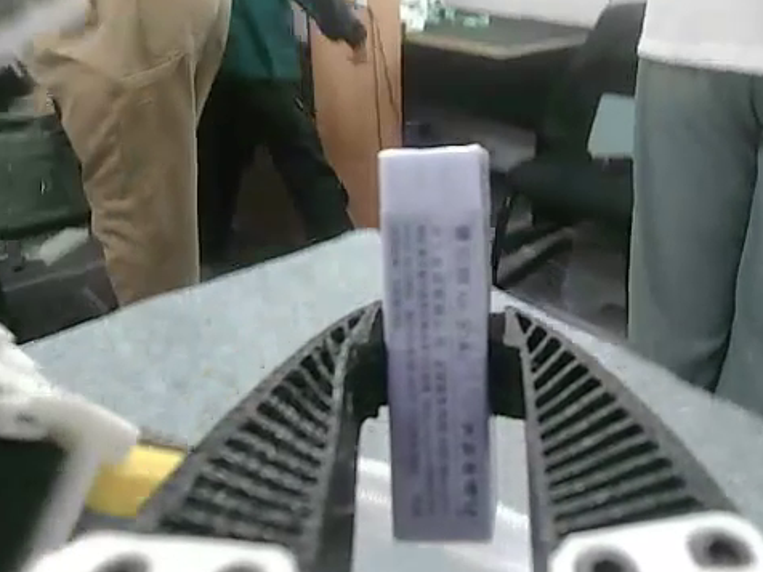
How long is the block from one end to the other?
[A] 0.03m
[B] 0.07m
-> B
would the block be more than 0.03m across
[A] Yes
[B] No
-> B
